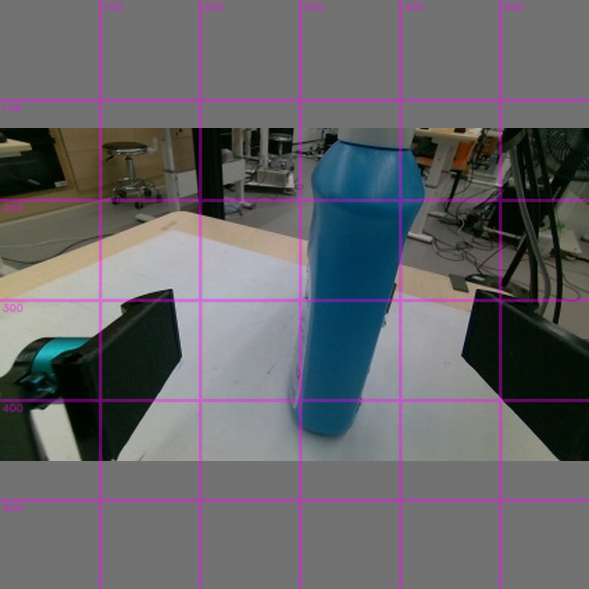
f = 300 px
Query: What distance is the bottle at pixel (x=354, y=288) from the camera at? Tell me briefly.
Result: About 138 mm from the camera.
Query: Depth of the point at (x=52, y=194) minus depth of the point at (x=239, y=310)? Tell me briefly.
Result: Estimated 1795 mm.
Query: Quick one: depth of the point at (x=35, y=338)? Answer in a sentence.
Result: The camera is 250 mm from the point at (x=35, y=338).
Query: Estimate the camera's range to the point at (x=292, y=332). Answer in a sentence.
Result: I'd estimate 286 mm.
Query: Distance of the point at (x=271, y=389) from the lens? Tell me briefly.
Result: About 228 mm from the camera.
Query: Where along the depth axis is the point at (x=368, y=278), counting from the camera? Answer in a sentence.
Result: It's about 135 mm away.
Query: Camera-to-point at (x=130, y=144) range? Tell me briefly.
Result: Depth: 2215 mm.
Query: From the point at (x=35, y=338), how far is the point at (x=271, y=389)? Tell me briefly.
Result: Close to 203 mm.
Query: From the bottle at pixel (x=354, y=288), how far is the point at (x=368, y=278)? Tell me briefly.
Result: Somewhere around 8 mm.
